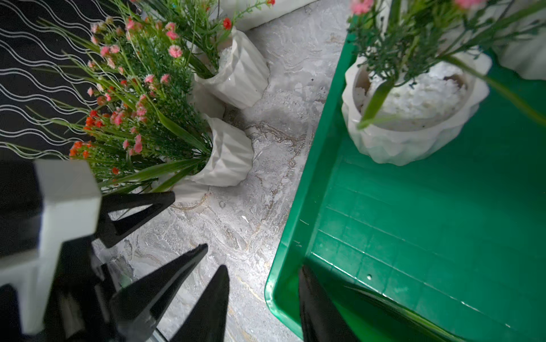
**Question:** Which way should the green storage box at (431, 230) slide to get farther from the centre of the photo, right or left?
**Answer:** right

**Question:** After a pan to centre the green storage box at (431, 230) that stops halfway, on which side of centre does the green storage box at (431, 230) remain, left or right?
**Answer:** right

**Question:** Seen from the camera, to align the gripper with the orange-flowered potted gypsophila at (154, 139), should I move the gripper right or left?
**Answer:** left

